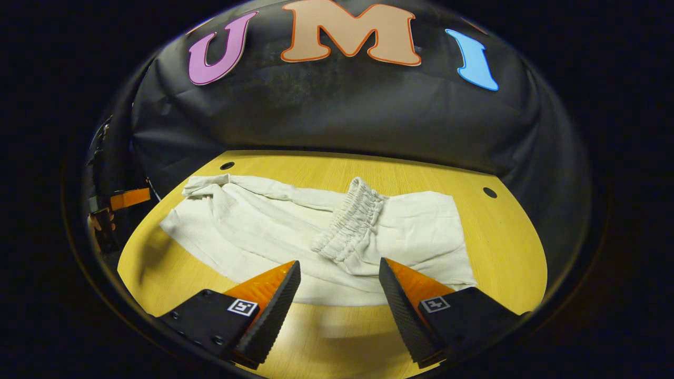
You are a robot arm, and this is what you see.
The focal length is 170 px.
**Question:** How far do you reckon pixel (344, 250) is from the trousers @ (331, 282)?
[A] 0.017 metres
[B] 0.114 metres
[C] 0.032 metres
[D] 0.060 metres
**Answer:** [D] 0.060 metres

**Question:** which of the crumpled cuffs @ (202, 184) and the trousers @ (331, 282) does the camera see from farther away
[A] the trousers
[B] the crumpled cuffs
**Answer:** [B] the crumpled cuffs

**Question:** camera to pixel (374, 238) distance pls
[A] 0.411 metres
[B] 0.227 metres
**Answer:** [B] 0.227 metres

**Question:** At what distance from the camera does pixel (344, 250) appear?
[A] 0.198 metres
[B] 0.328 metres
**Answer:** [A] 0.198 metres

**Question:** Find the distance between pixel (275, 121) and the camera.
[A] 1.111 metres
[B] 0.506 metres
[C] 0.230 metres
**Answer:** [B] 0.506 metres

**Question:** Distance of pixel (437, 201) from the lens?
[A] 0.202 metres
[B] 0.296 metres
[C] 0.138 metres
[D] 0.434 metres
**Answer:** [B] 0.296 metres

